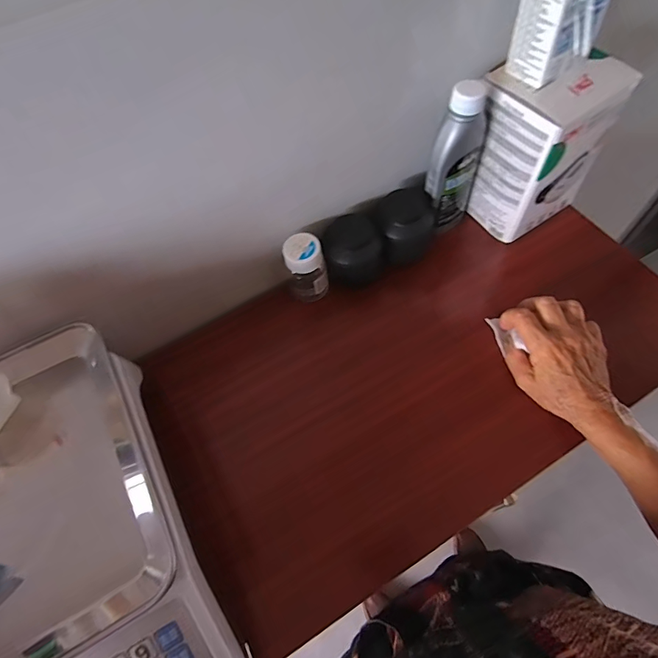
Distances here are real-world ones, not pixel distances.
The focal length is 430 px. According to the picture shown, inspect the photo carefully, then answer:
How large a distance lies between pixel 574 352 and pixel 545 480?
864mm

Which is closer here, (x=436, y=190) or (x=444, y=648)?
(x=444, y=648)

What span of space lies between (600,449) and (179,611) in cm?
36.3

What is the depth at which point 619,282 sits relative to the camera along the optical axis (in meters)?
0.508

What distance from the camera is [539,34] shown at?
1.196ft

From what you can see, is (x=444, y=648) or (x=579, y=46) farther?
(x=579, y=46)

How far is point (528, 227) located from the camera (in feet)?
1.648

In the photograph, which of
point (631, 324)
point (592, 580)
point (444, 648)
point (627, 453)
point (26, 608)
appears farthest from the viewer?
point (592, 580)

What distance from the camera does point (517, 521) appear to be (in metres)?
1.111

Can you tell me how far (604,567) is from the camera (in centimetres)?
100.1

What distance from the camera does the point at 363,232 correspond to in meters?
0.453

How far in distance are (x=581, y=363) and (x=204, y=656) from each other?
1.263 feet

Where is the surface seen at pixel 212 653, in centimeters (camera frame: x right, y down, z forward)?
(-8.1, 22.7, 29.4)

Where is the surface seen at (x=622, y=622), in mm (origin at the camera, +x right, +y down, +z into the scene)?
(192, 192, 267)

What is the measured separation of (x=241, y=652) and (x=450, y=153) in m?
0.470

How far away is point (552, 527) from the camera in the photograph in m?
1.070

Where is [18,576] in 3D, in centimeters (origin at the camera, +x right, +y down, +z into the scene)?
(-29.4, 23.6, 40.9)

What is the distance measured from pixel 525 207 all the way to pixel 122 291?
17.46 inches

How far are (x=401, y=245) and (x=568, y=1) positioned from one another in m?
0.242

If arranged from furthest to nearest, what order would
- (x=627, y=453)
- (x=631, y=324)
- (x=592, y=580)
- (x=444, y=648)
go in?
(x=592, y=580) → (x=631, y=324) → (x=627, y=453) → (x=444, y=648)

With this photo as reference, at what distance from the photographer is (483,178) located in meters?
0.477

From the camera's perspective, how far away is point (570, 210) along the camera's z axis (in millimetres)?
523

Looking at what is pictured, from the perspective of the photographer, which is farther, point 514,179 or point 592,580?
point 592,580
